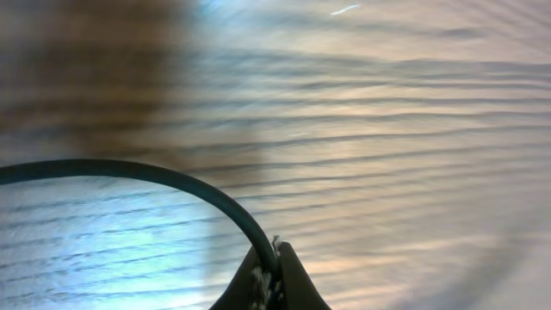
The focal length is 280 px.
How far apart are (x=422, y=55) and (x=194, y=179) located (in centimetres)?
9.9

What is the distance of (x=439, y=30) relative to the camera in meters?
0.108

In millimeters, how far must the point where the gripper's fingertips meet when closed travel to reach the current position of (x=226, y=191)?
28

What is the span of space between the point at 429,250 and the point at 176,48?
0.603 feet

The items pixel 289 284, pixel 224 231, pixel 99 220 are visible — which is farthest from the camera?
pixel 224 231

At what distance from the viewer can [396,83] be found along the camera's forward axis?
0.111 meters

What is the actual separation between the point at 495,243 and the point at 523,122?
0.104 meters

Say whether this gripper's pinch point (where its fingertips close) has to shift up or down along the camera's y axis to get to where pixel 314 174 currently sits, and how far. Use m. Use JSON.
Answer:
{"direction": "up", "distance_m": 0.026}

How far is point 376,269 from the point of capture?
0.535 ft

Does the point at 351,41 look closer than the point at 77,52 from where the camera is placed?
No

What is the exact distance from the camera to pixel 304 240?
0.425 feet

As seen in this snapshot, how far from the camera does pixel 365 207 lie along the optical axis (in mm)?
136

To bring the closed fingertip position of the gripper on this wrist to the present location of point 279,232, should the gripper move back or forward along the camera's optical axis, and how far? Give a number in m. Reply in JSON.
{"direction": "forward", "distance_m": 0.026}

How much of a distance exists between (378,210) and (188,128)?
0.101 meters

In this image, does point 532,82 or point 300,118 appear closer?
point 300,118

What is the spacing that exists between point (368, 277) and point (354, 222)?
0.162 feet

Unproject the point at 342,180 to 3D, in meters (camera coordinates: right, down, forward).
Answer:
(0.029, 0.011, 0.122)

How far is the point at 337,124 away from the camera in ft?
0.356

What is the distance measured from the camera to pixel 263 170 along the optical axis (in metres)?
0.105

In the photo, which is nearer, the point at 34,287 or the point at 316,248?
the point at 34,287

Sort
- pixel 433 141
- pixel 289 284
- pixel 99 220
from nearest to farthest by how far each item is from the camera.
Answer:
1. pixel 289 284
2. pixel 99 220
3. pixel 433 141

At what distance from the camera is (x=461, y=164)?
0.495 feet

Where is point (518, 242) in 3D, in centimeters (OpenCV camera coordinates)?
(19.8, 7.1, 22.6)

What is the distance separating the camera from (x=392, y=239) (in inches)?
6.15

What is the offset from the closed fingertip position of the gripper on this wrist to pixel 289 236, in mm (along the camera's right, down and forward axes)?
(7, 2, 29)

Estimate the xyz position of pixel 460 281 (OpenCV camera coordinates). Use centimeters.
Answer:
(14.3, 9.8, 21.5)

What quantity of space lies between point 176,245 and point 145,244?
0.010 meters
